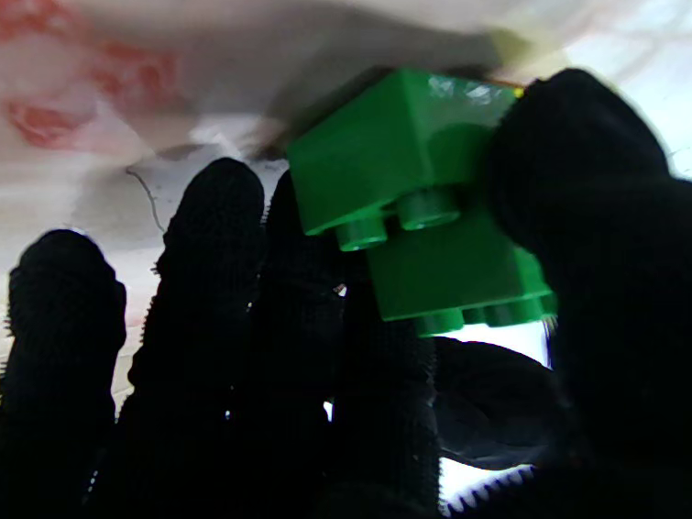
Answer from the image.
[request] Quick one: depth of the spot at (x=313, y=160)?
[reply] 0.096 meters
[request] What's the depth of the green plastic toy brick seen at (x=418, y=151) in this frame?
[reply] 0.081 meters
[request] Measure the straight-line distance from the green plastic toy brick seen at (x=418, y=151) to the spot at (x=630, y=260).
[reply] 0.032 meters
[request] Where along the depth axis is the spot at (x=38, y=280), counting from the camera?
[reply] 0.086 meters
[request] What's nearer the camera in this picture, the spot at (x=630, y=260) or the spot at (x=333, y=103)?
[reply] the spot at (x=630, y=260)
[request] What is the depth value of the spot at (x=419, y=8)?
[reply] 0.072 meters
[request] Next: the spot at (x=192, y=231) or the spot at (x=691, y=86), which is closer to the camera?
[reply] the spot at (x=192, y=231)
